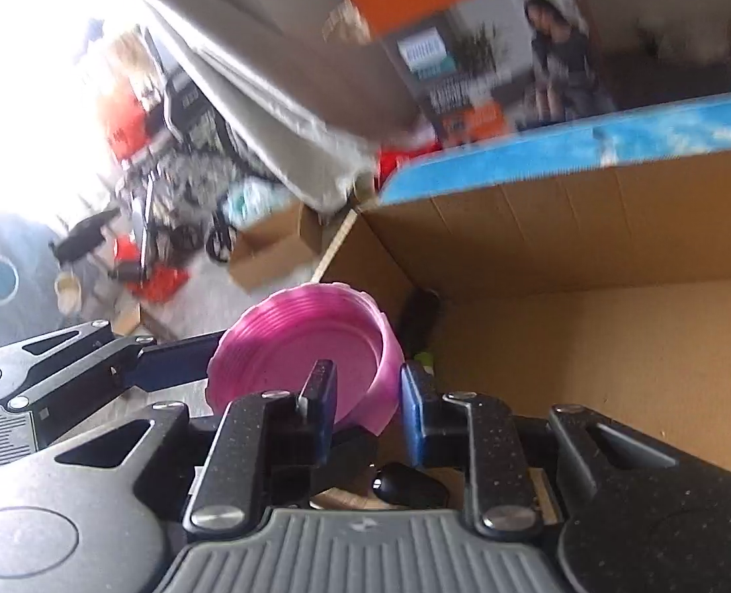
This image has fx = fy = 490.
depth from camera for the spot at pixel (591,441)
approx. 7.6 cm
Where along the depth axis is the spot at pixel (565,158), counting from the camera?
approx. 49.6 cm
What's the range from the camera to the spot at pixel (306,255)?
approx. 155.7 cm
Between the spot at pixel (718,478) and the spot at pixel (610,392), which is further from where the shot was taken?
the spot at pixel (610,392)
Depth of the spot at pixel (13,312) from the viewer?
approx. 185.6 cm
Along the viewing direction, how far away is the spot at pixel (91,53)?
approx. 192.3 cm
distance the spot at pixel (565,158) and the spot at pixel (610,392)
approx. 29.0 cm
